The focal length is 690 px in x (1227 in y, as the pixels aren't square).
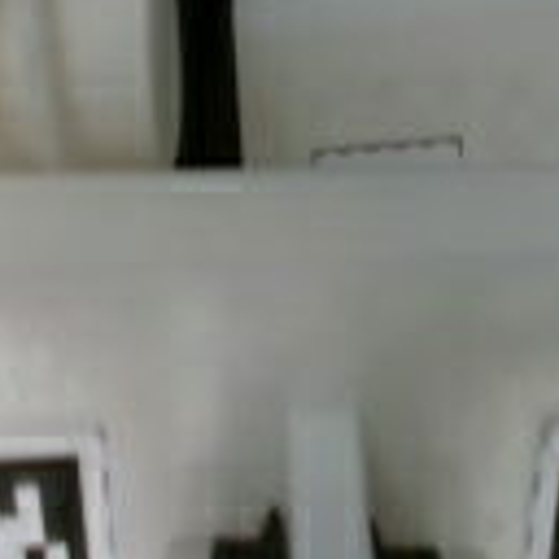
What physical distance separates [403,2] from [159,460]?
1.97 inches

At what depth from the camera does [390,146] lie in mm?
102

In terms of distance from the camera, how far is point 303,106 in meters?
0.101

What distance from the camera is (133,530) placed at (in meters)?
0.078

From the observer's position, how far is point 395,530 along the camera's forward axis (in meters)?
0.078

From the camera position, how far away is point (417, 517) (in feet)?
0.254

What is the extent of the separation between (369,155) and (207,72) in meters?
0.031

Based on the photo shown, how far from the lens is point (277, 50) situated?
0.327 ft

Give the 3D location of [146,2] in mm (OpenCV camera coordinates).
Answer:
(-17, -20, 88)

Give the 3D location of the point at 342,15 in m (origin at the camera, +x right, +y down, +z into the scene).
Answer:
(0.009, -0.021, 0.098)

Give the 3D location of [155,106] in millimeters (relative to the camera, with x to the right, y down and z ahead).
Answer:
(-16, -13, 91)

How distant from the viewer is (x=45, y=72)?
8.7 centimetres

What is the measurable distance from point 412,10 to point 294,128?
20mm

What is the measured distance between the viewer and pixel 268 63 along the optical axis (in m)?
0.100

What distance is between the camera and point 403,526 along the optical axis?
78 mm
